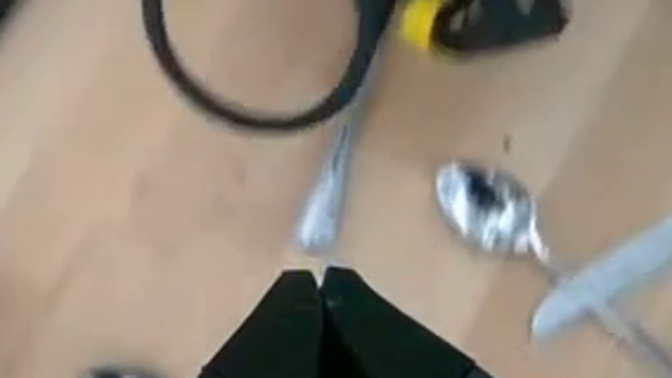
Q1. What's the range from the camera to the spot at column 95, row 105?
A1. 40.6 cm

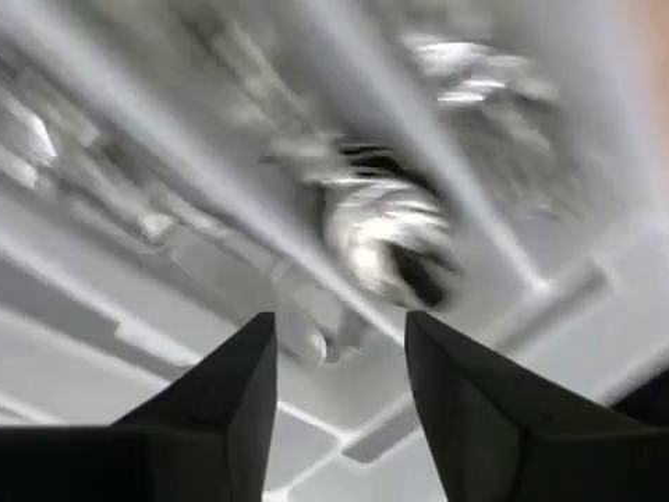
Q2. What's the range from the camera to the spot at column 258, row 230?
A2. 15.7 cm

